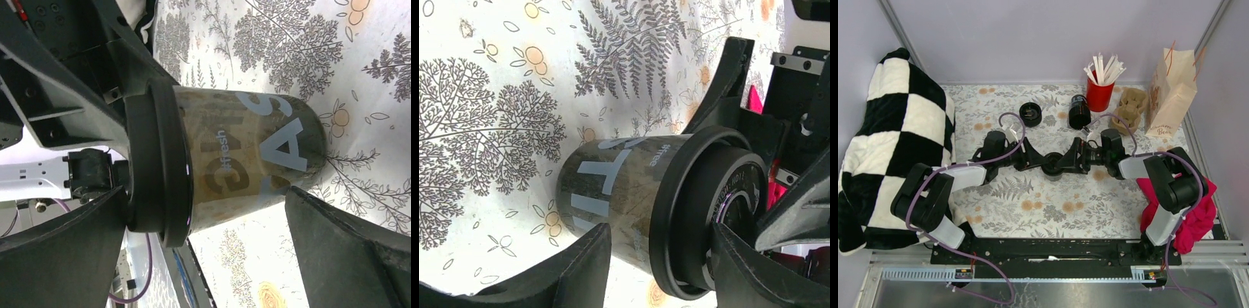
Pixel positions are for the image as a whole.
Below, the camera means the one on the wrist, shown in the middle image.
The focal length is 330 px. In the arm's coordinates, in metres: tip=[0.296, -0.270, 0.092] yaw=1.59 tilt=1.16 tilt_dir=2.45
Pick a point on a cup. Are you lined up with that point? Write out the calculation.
Cup: pixel (622, 190)
Where the gripper would land, going straight down: (661, 226)
Offset right in the picture ≈ 0.002 m
Offset up in the picture ≈ 0.014 m
Picture right, in the arm's axes = (cos(yaw), sin(yaw)) = (cos(1.59), sin(1.59)) = (-0.019, 1.000)
Picture up, in the arm's axes = (-sin(yaw), cos(yaw)) = (-1.000, -0.019)
Move = offset right × picture right + offset up × picture up = 0.002 × (-0.019, 1.000) + 0.014 × (-1.000, -0.019) = (-0.014, 0.002) m
Goal = tip + move = (0.296, -0.270) + (-0.014, 0.002) = (0.282, -0.268) m
Length of the move = √((-0.014)² + 0.002²) = 0.014 m
Lined up (within 0.02 m)? 0.014 < 0.02, so yes
